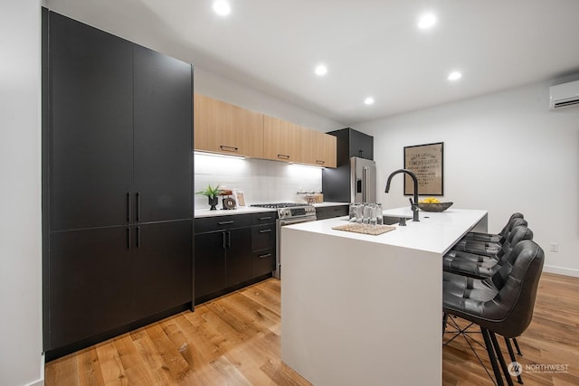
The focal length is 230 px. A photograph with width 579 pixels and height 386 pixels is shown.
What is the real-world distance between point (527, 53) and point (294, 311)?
355 cm

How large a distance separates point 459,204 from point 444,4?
3.13 m

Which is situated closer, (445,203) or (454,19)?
(454,19)

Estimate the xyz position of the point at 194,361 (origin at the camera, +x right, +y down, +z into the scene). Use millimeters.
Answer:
(-637, 1122, 1555)

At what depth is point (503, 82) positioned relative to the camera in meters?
3.21

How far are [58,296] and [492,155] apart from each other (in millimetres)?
5249

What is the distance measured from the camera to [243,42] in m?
2.32

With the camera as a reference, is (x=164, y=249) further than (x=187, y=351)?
Yes

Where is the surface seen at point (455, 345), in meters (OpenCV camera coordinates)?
(1.20, 1.11, 1.69)

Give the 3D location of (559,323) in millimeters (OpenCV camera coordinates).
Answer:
(2308, 1113, 1992)

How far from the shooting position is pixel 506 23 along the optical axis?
2.03m

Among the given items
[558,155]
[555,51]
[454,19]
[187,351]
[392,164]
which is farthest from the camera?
[392,164]

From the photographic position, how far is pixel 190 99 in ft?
7.04

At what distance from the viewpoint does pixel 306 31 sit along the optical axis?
2154 mm

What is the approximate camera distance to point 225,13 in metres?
1.93

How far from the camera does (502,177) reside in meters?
3.52

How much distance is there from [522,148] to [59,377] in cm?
544

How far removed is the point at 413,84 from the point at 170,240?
3611 mm

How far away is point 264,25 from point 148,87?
114cm

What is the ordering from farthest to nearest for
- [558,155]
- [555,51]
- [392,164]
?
[392,164], [558,155], [555,51]

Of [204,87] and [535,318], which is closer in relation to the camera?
[535,318]

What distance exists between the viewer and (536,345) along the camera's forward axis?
1.70 meters

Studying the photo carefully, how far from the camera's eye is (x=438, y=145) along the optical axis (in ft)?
13.4
